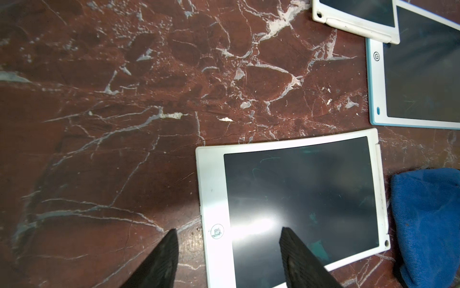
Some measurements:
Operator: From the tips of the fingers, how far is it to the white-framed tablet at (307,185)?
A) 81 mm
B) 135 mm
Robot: B)
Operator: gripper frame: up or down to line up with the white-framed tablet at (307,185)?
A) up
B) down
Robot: B)
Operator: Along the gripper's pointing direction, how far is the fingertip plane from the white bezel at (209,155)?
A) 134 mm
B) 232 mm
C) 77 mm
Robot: C)
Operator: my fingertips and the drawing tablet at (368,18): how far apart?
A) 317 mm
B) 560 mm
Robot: A)
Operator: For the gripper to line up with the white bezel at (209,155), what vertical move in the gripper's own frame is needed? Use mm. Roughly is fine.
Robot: Up by 5 mm
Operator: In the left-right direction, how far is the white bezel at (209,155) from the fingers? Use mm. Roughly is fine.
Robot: Left by 20 mm
